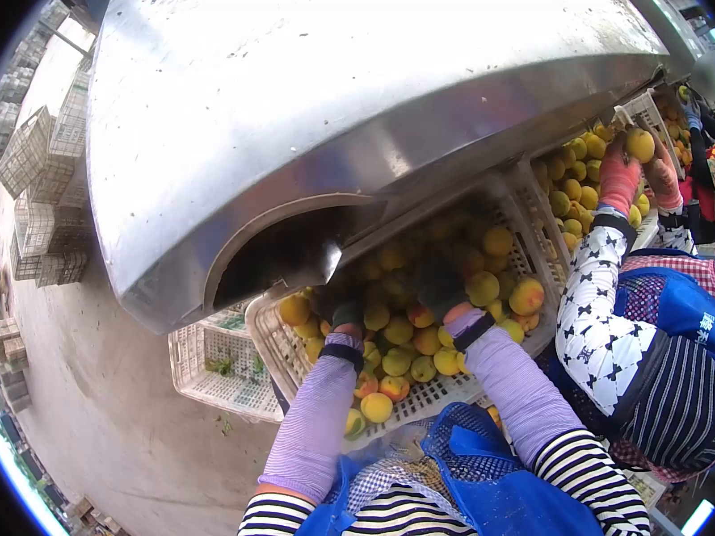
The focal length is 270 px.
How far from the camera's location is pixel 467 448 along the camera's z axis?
0.953ft

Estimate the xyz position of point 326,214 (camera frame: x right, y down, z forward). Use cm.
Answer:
(-3.8, -6.5, 33.0)

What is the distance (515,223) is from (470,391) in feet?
1.070

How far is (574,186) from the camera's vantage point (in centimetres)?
57.4

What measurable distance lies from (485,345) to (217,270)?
1.098 ft

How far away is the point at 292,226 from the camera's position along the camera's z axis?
33.3cm

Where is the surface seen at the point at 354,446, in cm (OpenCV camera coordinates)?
(-1.1, 36.4, 47.1)

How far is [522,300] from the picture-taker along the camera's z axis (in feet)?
1.434

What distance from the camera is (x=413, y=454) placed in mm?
306

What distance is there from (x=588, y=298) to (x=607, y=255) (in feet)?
0.230

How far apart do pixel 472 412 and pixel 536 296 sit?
23.9 cm

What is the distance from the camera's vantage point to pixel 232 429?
152.4cm

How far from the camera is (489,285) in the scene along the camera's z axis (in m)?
0.463

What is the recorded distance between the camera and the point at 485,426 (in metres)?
0.374

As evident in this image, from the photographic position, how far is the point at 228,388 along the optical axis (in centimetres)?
106.7

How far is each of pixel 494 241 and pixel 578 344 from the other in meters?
0.280

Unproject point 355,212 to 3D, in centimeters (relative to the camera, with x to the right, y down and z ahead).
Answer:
(-0.2, -6.8, 33.3)

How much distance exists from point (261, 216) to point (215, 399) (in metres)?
1.147
